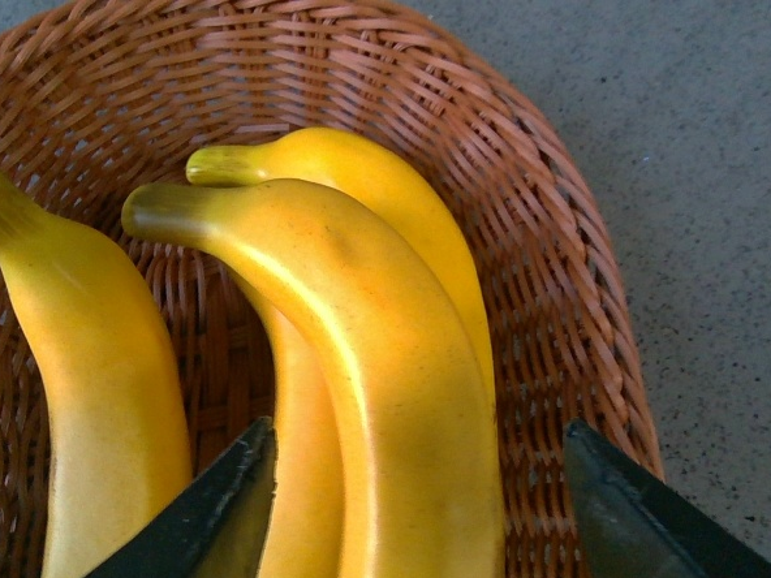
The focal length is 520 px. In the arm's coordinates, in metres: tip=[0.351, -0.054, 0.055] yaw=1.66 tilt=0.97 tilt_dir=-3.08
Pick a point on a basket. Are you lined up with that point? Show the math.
Basket: at (93, 100)
Where the gripper would land if it went straight down: (409, 449)
Offset right in the image: about -0.116 m
Offset up in the image: about 0.132 m
Image right, in the arm's axes = (cos(yaw), sin(yaw)) = (cos(1.66), sin(1.66)) = (-0.089, 0.996)
Image up, in the arm's axes = (-sin(yaw), cos(yaw)) = (-0.996, -0.089)
Move = offset right * image right + offset up * image up = -0.116 * (-0.089, 0.996) + 0.132 * (-0.996, -0.089) = (-0.121, -0.127) m
Target = tip + move = (0.351, -0.054) + (-0.121, -0.127) = (0.230, -0.181) m
Length of the move = sqrt((-0.121)^2 + (-0.127)^2) = 0.175 m
Lined up (within 0.02 m)? 0.175 >= 0.02, so no
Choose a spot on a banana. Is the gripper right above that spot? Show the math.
Banana: at (84, 305)
Where the gripper would land if it went straight down: (409, 449)
Offset right in the image: about -0.088 m
Offset up in the image: about 0.040 m
Image right, in the arm's axes = (cos(yaw), sin(yaw)) = (cos(1.66), sin(1.66)) = (-0.089, 0.996)
Image up, in the arm's axes = (-sin(yaw), cos(yaw)) = (-0.996, -0.089)
Move = offset right * image right + offset up * image up = -0.088 * (-0.089, 0.996) + 0.040 * (-0.996, -0.089) = (-0.032, -0.091) m
Target = tip + move = (0.351, -0.054) + (-0.032, -0.091) = (0.319, -0.145) m
Length of the move = sqrt((-0.032)^2 + (-0.091)^2) = 0.096 m
Lined up (within 0.02 m)? 0.096 >= 0.02, so no
